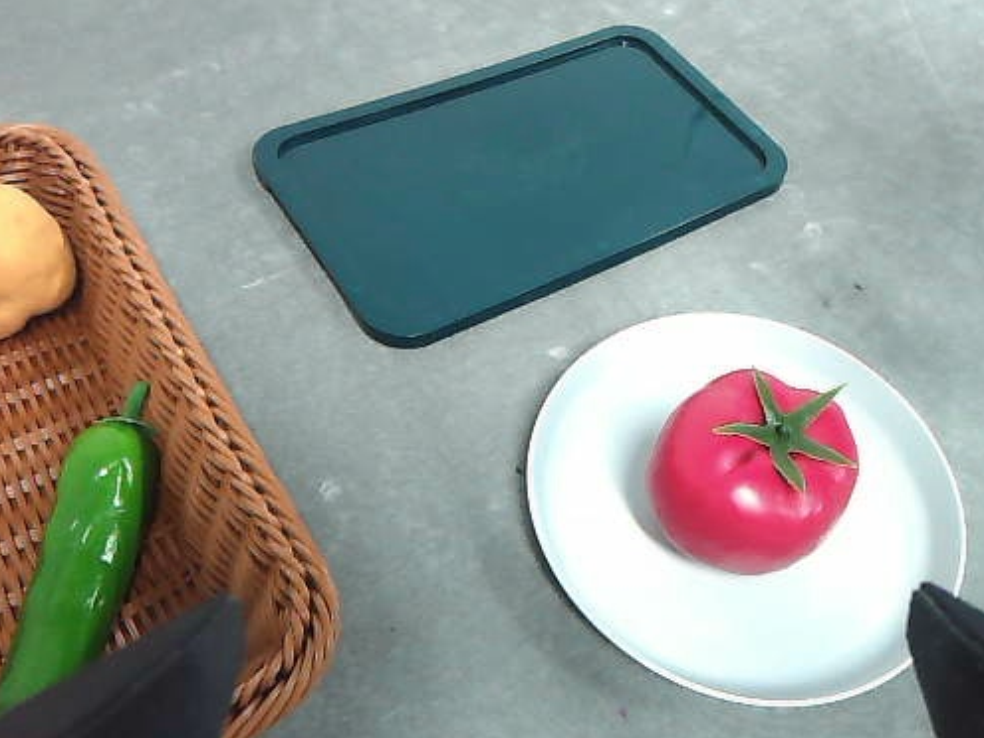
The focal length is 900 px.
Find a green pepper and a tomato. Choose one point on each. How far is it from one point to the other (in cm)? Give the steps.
Green pepper: pixel (86, 546), depth ≈ 30.9 cm
Tomato: pixel (756, 471), depth ≈ 33.2 cm
Gap across the image ≈ 23.5 cm
Depth gap = 33.2 − 30.9 = 2.3 cm
Total distance = √(gap across the image² + depth gap²) = √(23.5² + 2.3²) = 23.6 cm
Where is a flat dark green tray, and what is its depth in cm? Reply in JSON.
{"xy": [514, 181], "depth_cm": 49.2}
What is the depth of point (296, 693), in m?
0.27
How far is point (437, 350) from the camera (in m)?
0.42
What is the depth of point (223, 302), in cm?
42.5
